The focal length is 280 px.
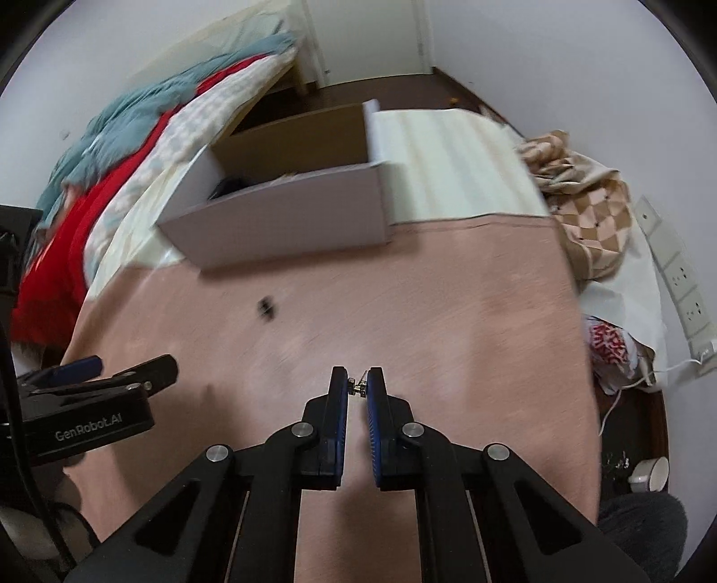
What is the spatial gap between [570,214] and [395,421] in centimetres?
68.8

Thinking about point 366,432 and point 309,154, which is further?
point 309,154

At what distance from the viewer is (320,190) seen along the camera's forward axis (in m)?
0.157

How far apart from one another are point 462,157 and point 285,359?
0.254 m

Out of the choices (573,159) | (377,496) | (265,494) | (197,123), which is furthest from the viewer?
(197,123)

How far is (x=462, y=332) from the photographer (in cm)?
16.0

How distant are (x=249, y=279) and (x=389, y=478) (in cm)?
18.8

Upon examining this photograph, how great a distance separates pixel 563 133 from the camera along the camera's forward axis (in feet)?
1.457

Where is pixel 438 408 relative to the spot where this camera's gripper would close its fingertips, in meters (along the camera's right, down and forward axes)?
(0.045, 0.021, 0.012)

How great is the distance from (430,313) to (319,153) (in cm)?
19.3

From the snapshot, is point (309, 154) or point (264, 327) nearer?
point (264, 327)

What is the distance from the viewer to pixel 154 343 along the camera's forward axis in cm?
19.8

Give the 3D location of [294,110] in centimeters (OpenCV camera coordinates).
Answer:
(-42.1, -130.8, 150.1)

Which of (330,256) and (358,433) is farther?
(330,256)

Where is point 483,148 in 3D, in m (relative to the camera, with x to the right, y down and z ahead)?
(0.139, -0.170, 0.243)

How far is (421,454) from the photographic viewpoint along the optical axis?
64 millimetres

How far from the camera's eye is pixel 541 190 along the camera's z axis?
50.4 cm

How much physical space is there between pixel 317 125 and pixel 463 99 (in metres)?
1.671

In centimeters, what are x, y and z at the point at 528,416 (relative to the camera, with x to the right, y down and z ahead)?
(9.9, 6.4, 12.7)

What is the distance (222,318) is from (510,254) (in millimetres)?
224

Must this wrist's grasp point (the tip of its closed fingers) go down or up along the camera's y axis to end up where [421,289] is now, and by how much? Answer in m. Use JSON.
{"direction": "up", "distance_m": 0.047}

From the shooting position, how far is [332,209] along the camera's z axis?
171 mm

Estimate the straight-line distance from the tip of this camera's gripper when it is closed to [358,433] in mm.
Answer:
37

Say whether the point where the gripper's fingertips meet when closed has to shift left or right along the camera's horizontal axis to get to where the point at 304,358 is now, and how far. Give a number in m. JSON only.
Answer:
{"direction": "left", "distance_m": 0.033}

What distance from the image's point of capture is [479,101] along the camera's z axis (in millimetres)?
1125

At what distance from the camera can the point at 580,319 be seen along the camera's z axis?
0.484 ft

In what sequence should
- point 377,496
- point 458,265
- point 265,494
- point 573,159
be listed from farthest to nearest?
point 573,159 → point 458,265 → point 377,496 → point 265,494
